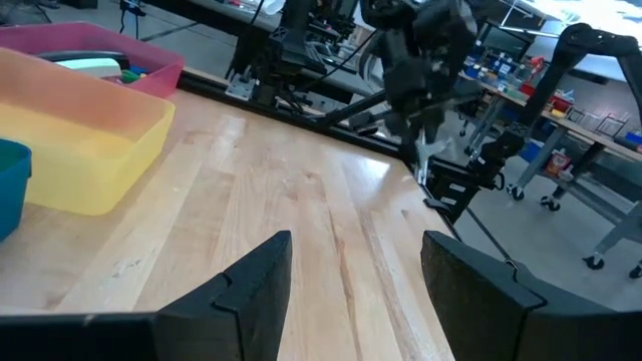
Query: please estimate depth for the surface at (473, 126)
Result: The depth is 451.1 cm.
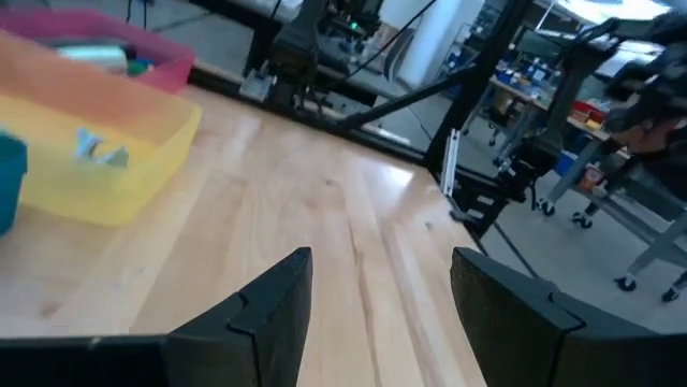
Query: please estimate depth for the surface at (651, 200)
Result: The depth is 356.7 cm.
